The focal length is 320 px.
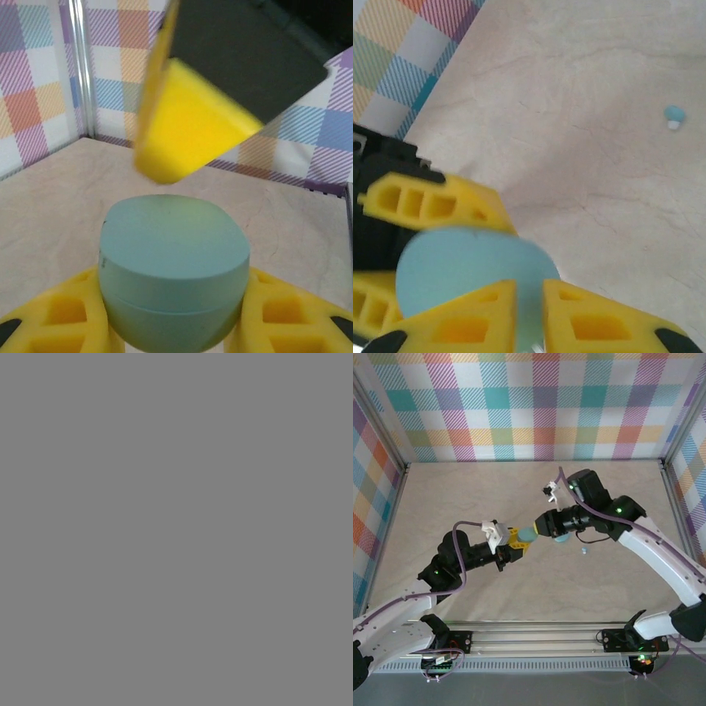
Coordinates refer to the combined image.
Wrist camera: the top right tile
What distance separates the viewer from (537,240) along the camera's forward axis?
43.6 centimetres

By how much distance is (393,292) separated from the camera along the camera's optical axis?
12.5cm

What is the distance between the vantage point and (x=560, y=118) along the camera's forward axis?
0.457m

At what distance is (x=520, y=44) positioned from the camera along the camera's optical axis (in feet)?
1.755

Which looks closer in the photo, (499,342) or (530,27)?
(499,342)

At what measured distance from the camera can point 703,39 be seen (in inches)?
14.45

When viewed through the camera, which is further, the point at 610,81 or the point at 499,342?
the point at 610,81

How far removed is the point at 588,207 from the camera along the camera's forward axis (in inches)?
15.89

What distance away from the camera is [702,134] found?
13.65 inches

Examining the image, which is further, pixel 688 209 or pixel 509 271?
pixel 688 209

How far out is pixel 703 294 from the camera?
0.315m

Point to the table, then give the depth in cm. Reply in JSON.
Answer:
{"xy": [609, 141], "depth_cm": 40.7}

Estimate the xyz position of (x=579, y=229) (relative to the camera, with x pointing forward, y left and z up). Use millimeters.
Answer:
(404, -63, -66)

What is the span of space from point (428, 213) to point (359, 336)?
55mm

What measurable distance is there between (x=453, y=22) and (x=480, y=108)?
23.9 cm

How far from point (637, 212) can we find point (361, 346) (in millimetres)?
309

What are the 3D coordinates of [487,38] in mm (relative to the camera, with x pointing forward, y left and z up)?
(588, 78, 254)

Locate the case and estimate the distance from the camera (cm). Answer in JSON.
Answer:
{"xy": [462, 264], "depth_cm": 10.9}

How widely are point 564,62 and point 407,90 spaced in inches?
14.71
